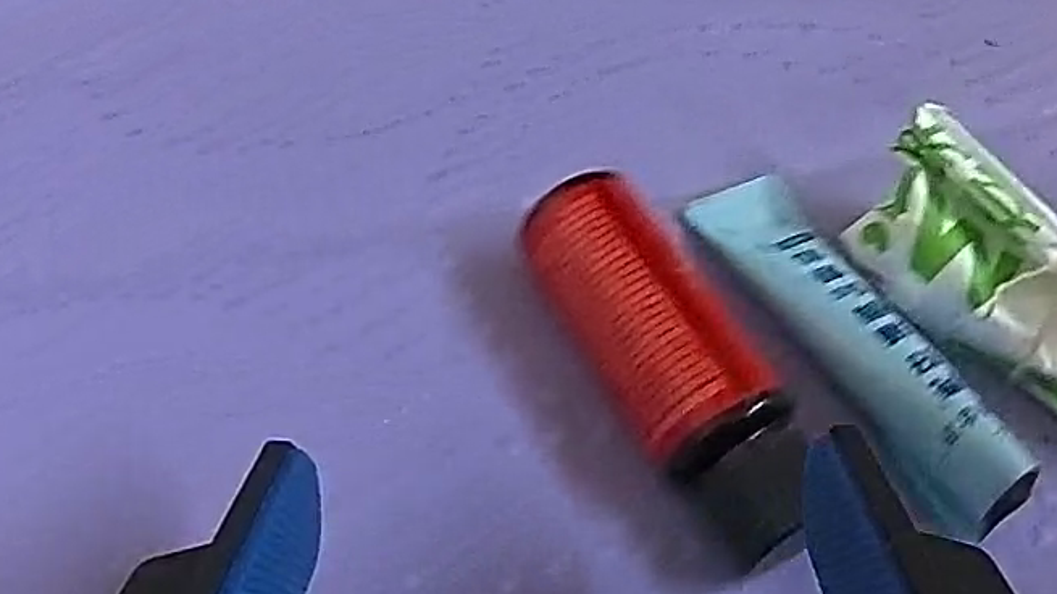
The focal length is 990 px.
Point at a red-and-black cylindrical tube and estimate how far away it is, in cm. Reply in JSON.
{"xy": [693, 384], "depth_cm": 14.8}
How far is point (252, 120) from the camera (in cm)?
20.6
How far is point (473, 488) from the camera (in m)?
0.152
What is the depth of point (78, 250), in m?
0.178
